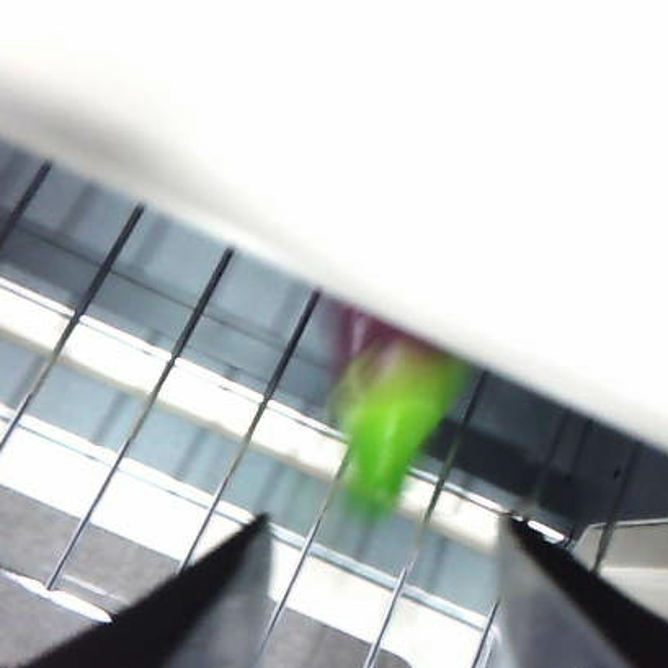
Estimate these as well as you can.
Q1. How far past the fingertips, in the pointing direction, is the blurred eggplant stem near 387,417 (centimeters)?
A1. Approx. 4.2 centimeters

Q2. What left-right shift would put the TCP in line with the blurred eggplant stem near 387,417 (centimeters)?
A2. 0.2 centimeters left

